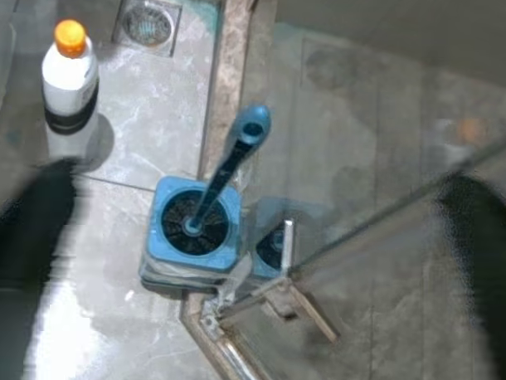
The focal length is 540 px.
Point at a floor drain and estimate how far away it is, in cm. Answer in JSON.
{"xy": [148, 17], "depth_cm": 86.5}
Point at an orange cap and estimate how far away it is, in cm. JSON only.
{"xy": [70, 36], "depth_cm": 52.9}
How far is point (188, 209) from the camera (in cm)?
62.2
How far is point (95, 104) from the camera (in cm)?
65.3
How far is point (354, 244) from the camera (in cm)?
35.6
